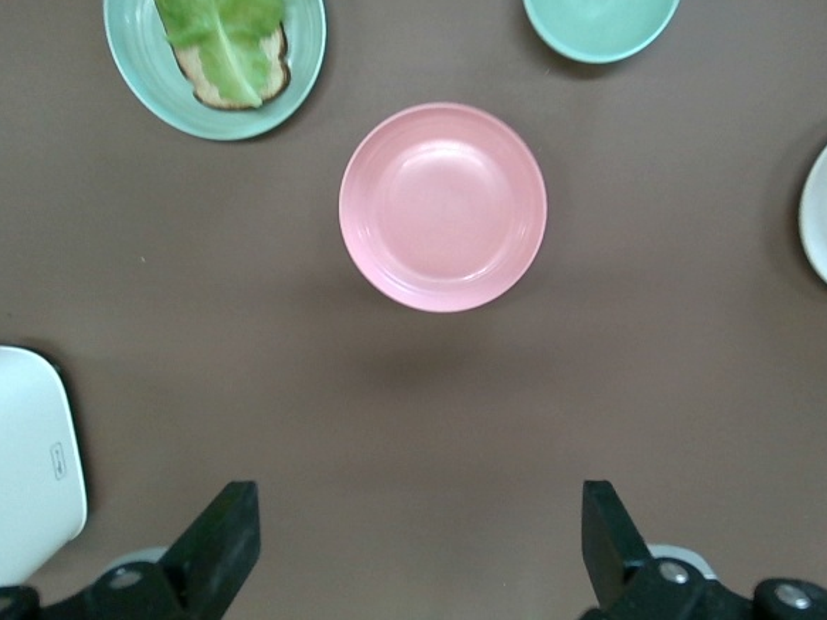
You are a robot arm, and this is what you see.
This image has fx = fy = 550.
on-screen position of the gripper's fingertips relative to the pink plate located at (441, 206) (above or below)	below
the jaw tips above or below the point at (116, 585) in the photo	above
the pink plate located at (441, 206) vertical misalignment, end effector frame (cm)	10.7 up
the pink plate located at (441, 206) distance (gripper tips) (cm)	40.7
